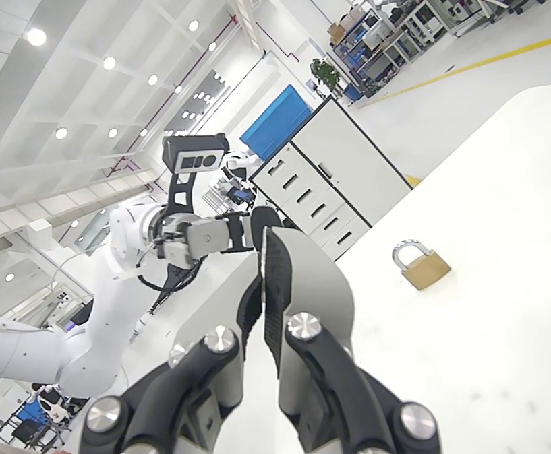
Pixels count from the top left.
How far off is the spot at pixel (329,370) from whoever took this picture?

8.6 cm

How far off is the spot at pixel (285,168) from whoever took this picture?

219.0 cm

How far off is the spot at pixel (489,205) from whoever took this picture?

41.8 cm

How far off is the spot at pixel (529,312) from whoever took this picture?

27.4 cm

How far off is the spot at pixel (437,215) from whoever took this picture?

49.9 cm

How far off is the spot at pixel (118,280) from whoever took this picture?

50.1 cm

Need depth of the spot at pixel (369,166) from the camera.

216.1 cm

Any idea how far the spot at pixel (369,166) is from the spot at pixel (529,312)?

198.8 cm

